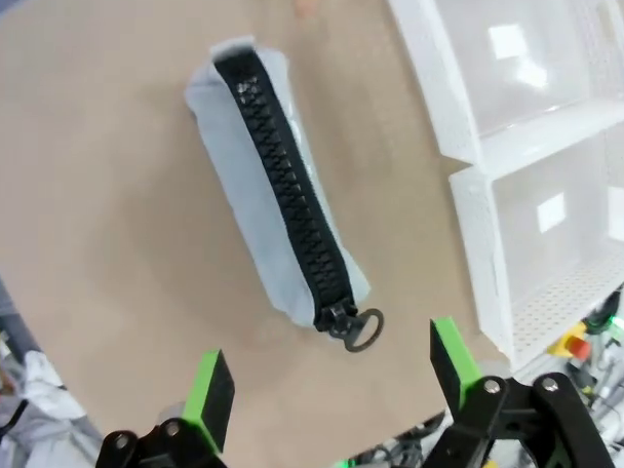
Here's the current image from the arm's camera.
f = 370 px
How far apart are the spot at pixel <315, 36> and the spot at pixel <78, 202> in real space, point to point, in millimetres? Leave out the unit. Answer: 247
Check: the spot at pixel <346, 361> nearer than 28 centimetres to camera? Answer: No
